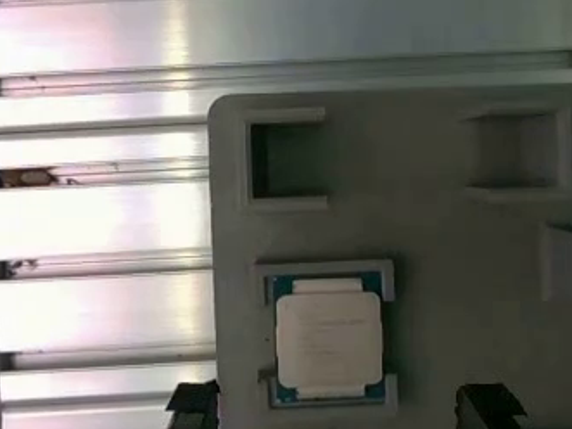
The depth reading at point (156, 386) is 31 cm.
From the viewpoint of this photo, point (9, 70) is 29 cm away.
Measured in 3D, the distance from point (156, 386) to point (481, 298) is 15 cm.
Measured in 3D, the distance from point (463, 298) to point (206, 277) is 11 cm.
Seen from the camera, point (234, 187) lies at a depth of 29 cm.
